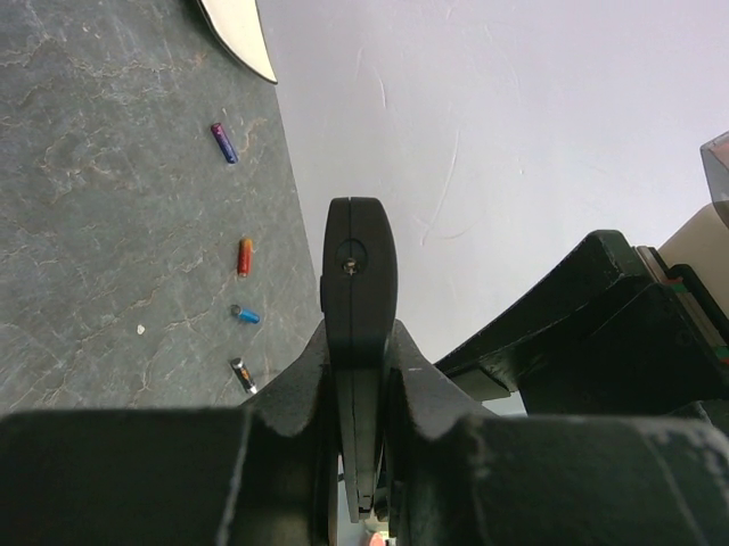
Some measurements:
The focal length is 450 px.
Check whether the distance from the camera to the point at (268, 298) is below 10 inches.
No.
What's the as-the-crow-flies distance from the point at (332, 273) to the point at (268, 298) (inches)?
~17.7 inches.
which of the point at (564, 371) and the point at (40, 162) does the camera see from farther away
The point at (40, 162).
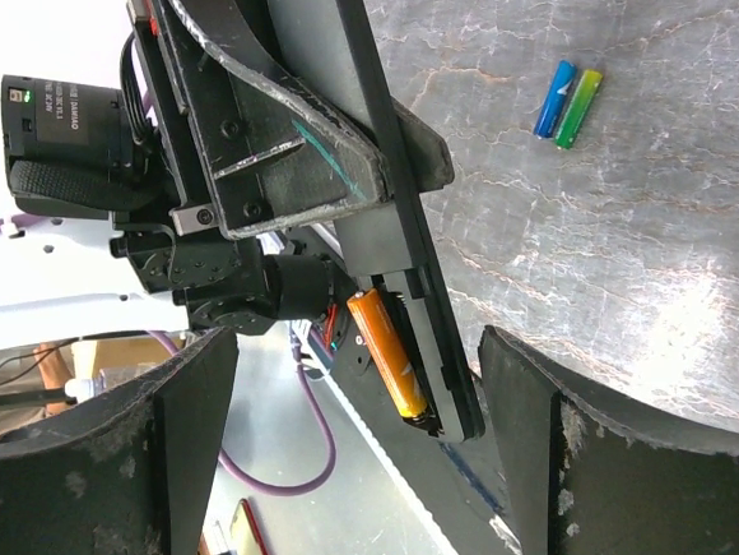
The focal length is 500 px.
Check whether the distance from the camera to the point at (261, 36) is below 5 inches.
No.
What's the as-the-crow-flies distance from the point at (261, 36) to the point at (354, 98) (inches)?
~2.2 inches.
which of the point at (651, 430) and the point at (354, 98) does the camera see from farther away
The point at (354, 98).
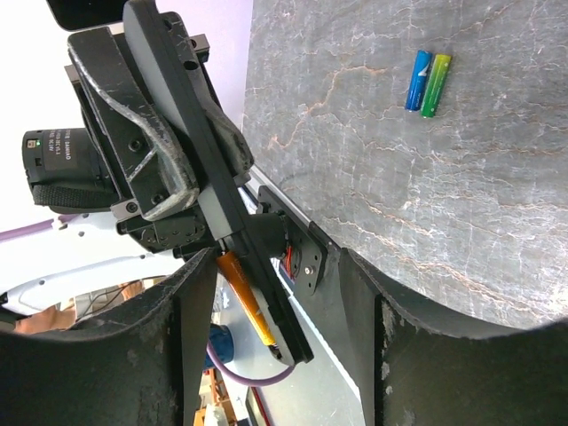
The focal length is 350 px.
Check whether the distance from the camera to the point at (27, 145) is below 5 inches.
No.
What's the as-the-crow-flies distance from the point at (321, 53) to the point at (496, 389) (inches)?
~15.6 inches.
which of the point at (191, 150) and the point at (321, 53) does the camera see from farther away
The point at (321, 53).
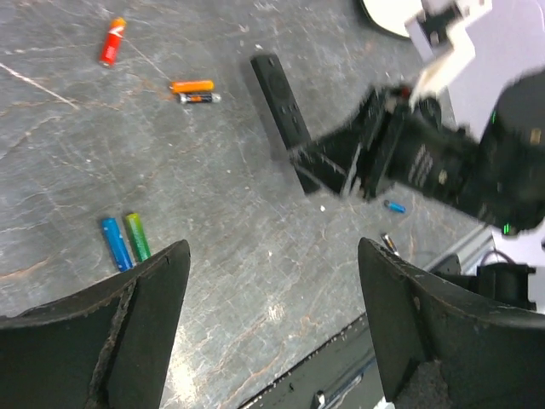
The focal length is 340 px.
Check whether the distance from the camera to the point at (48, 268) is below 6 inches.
No.
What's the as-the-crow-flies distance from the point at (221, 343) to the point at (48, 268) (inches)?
~6.2 inches.
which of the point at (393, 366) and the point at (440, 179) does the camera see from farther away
The point at (440, 179).
